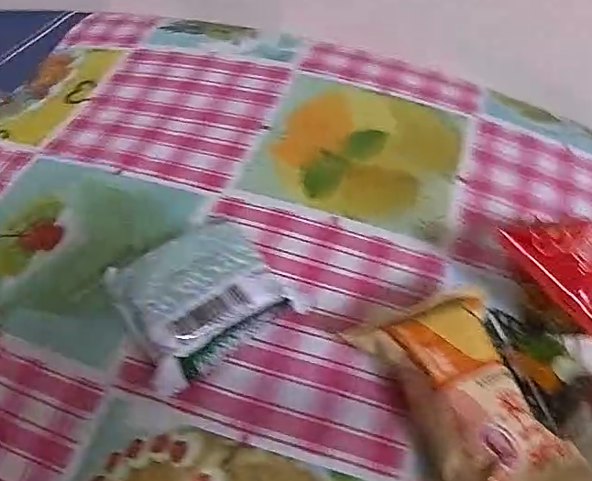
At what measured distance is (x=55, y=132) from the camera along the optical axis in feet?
1.093

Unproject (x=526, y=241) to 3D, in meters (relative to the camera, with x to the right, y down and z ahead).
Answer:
(0.098, -0.003, 0.229)

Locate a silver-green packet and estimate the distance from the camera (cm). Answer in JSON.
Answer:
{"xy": [202, 294], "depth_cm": 21.9}

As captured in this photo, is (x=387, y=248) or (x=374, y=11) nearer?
(x=387, y=248)

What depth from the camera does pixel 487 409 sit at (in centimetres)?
17.7

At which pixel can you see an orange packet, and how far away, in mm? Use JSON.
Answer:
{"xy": [477, 424], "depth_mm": 176}

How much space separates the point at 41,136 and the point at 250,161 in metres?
0.137

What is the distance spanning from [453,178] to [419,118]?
0.053m

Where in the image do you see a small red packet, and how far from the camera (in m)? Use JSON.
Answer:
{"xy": [568, 268], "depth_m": 0.222}

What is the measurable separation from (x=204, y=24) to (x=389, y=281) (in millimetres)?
267

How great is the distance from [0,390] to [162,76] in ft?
0.785

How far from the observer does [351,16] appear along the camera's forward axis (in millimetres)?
386

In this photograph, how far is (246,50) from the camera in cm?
38.8

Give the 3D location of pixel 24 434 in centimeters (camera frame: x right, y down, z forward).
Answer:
(-11.1, 7.2, 19.9)

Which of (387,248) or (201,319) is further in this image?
(387,248)

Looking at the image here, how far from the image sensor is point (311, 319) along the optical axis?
24.8 cm

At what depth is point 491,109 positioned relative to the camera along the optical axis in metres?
0.361

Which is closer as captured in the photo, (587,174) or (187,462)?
(187,462)

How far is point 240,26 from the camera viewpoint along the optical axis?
16.56 inches

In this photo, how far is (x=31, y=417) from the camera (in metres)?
0.204
